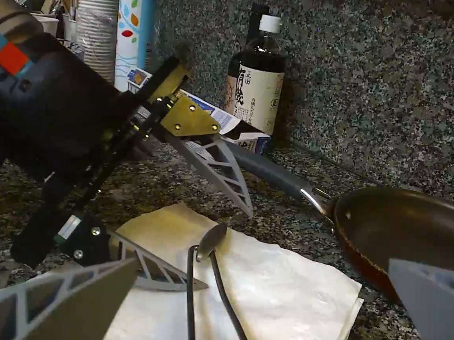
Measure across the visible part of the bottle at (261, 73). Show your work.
Physical size ≈ 6.6 cm
Endpoints: (239, 70), (283, 76)
Apparent size = √((283 - 239)² + (76 - 70)²) = 44 px
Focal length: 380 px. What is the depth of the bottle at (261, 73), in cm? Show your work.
Depth = focal length · physical size / apparent size = 380 · 6.6 / 44 = 57.0 cm
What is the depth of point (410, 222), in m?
0.44
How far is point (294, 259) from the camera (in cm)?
27.2
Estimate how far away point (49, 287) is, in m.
0.08
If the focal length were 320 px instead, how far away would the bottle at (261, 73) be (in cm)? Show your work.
Depth = focal length · physical size / apparent size = 320 · 6.6 / 44 = 48.0 cm
